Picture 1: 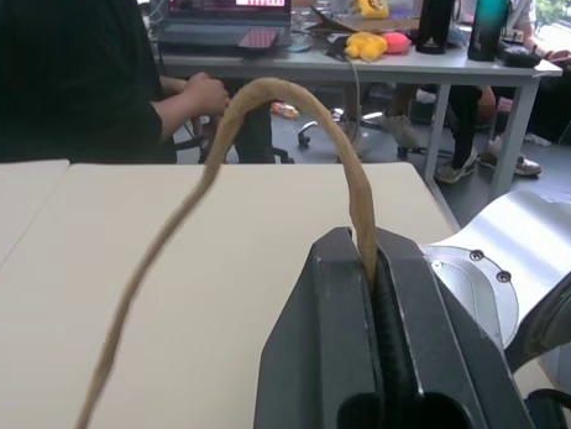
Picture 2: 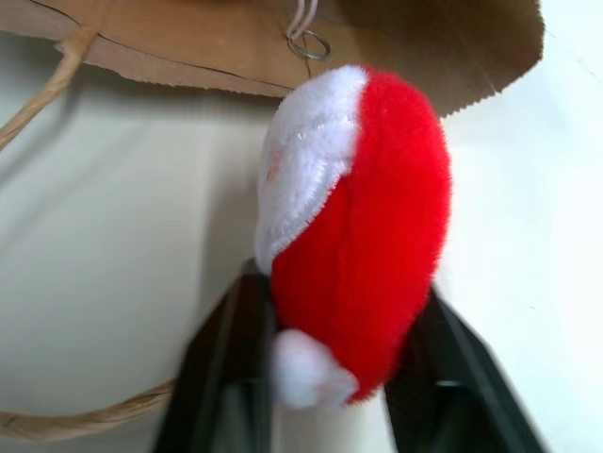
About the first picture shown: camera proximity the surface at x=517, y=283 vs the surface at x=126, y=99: surface at x=517, y=283
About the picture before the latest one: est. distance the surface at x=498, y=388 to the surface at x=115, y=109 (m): 0.856
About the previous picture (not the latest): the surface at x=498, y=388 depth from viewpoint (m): 0.060
